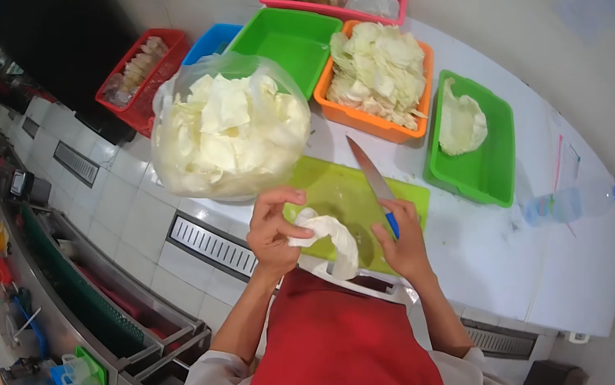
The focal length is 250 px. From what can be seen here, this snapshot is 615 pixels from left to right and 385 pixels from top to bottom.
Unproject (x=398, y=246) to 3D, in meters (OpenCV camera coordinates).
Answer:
(0.146, 0.086, 0.379)

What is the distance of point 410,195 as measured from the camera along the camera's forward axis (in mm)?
527

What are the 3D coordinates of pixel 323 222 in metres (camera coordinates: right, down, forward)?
(0.019, 0.036, 0.298)

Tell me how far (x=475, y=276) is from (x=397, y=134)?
391 millimetres

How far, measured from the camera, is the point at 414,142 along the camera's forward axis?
0.560m

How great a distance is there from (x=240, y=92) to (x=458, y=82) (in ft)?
1.773

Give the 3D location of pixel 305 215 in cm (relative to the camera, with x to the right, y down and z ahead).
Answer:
(-0.2, 2.8, 31.5)

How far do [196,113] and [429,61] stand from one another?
55.4 centimetres

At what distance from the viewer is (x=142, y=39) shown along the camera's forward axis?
4.232ft

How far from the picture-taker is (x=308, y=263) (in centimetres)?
52.5

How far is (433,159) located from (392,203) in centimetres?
14.6

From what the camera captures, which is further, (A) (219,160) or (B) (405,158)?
(B) (405,158)

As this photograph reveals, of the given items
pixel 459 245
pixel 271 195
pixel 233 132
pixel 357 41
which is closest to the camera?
pixel 271 195

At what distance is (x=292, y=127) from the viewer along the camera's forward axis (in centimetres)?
37.8

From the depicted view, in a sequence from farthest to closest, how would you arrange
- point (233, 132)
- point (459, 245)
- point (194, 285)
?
1. point (194, 285)
2. point (459, 245)
3. point (233, 132)

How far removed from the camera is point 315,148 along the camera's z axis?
0.562 metres

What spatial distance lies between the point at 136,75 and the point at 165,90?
156.4 cm

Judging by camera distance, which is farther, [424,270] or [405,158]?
[405,158]

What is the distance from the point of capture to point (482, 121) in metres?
0.460

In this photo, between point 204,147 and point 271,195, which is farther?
point 204,147

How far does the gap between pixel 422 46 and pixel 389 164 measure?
336 mm

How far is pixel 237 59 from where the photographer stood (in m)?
0.369

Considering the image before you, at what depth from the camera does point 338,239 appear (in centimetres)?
29.8
